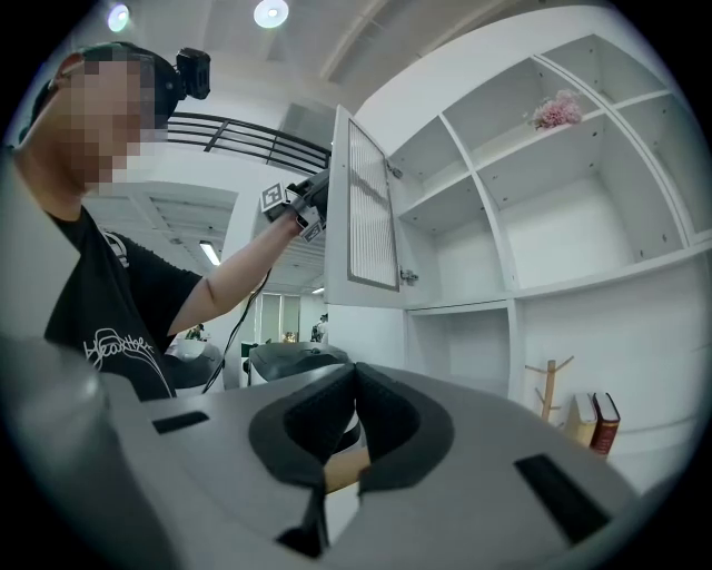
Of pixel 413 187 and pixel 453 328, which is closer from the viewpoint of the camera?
pixel 453 328

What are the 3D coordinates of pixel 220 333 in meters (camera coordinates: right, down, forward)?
(-1.023, 0.378, 1.035)

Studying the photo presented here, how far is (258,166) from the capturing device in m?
1.42

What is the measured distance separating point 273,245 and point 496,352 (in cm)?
70.2

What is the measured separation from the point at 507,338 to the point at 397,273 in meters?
0.41

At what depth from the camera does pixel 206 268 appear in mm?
3765

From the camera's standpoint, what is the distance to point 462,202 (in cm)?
44.1

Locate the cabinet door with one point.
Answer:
[367,206]

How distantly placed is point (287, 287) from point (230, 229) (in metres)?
4.43

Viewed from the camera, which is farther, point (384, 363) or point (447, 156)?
point (384, 363)

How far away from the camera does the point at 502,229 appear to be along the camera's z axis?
0.34 m

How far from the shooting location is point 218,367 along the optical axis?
55.0 cm

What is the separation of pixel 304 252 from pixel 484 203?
3405 mm

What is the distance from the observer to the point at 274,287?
518.0 cm

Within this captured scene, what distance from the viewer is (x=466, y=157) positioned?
33.1 cm

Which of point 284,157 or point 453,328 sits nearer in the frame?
point 453,328

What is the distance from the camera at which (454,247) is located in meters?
0.59

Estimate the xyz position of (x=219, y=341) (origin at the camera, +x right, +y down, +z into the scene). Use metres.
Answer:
(-1.026, 0.434, 1.016)
